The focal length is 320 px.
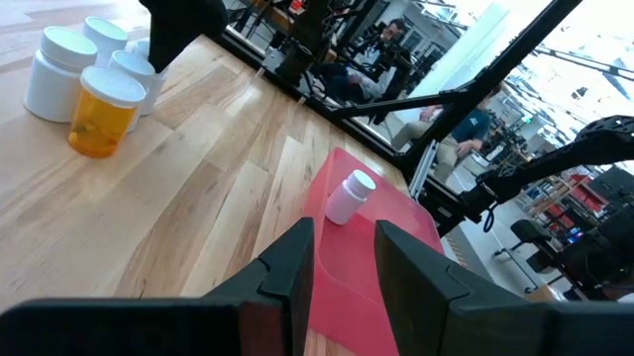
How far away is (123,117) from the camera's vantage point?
265 millimetres

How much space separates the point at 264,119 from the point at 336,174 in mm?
171

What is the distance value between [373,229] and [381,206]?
1.54 inches

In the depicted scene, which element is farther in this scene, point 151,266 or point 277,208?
point 277,208

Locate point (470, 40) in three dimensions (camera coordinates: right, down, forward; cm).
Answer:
(173.5, -162.3, 366.1)

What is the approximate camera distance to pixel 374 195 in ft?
1.613

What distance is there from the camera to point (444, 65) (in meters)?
3.810

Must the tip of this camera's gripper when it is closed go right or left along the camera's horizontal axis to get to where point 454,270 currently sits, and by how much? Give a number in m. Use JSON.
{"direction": "right", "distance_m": 0.020}

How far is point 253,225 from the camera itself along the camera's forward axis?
0.342 metres

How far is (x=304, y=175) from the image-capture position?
49.4cm

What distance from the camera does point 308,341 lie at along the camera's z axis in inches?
10.86

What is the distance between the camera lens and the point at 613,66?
3.687 m

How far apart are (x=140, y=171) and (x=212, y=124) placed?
155mm

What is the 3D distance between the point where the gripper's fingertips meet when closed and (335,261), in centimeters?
28.4

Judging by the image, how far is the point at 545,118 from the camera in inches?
158.63

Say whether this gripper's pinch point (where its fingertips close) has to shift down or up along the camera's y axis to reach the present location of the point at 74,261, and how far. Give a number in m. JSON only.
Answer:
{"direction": "down", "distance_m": 0.035}

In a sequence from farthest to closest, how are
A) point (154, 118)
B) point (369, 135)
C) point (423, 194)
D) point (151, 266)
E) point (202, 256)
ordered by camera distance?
1. point (423, 194)
2. point (369, 135)
3. point (154, 118)
4. point (202, 256)
5. point (151, 266)

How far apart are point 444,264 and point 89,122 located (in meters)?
0.291

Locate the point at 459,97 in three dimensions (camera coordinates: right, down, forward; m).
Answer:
(0.324, -0.193, 0.739)

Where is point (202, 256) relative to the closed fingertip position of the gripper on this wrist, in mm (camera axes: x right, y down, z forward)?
(-111, 46, 166)

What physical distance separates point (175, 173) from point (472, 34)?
4180 millimetres

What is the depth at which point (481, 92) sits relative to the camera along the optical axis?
2.384ft

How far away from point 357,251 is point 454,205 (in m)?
0.586

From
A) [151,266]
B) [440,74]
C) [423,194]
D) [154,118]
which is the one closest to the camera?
[151,266]

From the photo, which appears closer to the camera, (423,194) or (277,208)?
(277,208)

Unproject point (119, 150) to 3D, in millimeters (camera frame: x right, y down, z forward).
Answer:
(-191, -29, 304)

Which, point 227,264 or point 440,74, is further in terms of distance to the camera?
point 440,74
